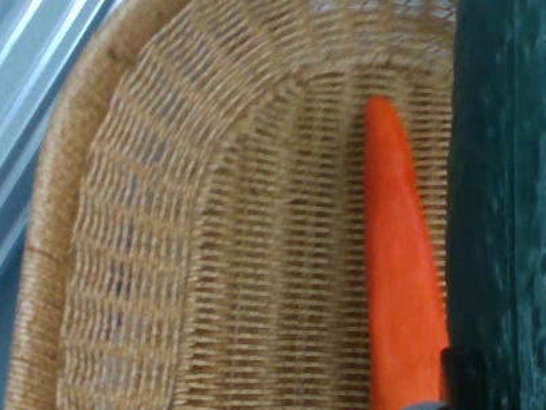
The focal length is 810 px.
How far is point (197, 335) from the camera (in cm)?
38.0
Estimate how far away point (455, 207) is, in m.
0.178
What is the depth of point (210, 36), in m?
0.383
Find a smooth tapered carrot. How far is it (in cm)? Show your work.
Location: (405, 300)
Opposite edges: (366, 261), (433, 259)
Apparent span = √((433 - 366)² + (261 - 259)²) = 67 px
True span ≈ 3.0 cm
Depth = focal length · true span / apparent span = 810 · 3.0 / 67 = 36.3 cm
